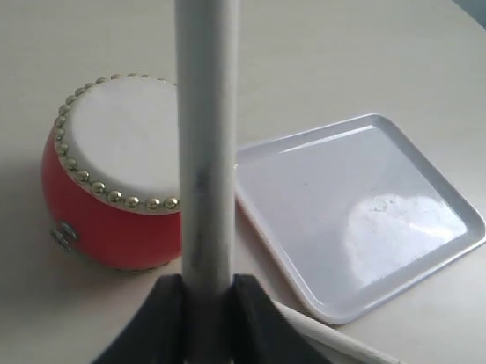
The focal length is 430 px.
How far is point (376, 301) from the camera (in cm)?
38.7
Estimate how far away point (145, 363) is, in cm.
7.5
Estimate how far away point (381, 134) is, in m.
0.52
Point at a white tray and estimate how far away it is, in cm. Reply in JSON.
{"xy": [451, 221], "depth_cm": 46.8}
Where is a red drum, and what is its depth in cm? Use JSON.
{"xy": [118, 188], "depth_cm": 26.6}
